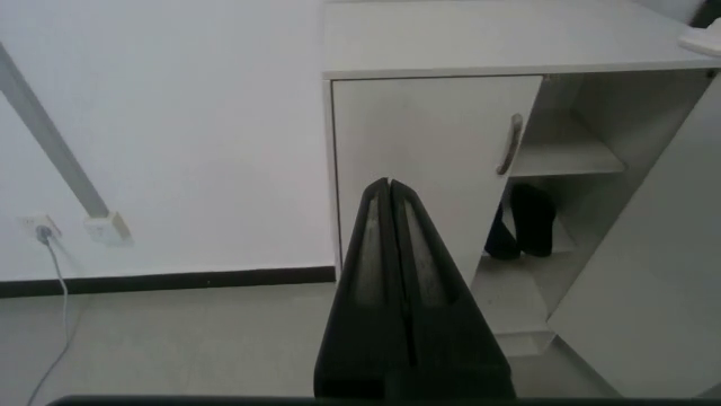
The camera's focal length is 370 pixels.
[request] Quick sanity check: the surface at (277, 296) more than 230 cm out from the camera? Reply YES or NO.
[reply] NO
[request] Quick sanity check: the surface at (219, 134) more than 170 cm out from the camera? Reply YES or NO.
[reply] NO
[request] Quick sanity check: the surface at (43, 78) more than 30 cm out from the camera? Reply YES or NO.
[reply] YES
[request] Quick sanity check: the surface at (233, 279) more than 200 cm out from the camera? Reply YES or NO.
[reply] NO
